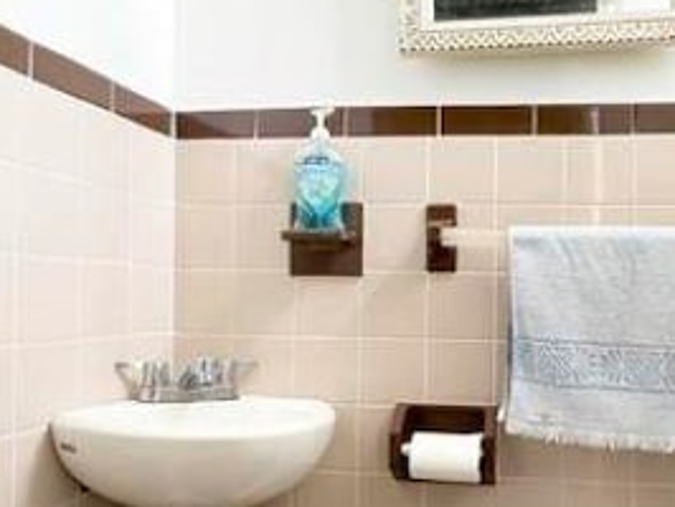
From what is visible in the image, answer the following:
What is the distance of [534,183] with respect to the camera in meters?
1.20

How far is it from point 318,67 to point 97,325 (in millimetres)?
593

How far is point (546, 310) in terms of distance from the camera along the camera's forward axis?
1.08m

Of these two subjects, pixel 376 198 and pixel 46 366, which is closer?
pixel 46 366

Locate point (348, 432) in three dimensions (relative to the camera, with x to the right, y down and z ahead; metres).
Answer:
(0.03, 0.32, 1.24)

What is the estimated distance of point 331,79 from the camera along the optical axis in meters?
1.33

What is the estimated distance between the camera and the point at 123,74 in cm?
127

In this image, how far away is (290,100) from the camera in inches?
53.0

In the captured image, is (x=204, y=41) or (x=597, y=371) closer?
(x=597, y=371)

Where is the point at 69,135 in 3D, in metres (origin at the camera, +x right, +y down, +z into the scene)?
(-0.37, -0.16, 1.13)

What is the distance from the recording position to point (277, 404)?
3.87 feet

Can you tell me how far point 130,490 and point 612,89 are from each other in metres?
0.99

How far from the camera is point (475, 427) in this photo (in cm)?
117

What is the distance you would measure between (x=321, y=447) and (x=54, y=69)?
66cm

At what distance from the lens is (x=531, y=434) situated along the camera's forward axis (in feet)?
3.49

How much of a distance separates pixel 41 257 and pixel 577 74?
89cm

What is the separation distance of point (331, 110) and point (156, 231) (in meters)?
0.38

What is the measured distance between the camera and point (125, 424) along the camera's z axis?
971 mm

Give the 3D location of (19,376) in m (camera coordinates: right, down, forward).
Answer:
(-0.41, 0.17, 0.99)

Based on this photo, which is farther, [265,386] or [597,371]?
[265,386]

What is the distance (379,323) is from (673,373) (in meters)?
0.51
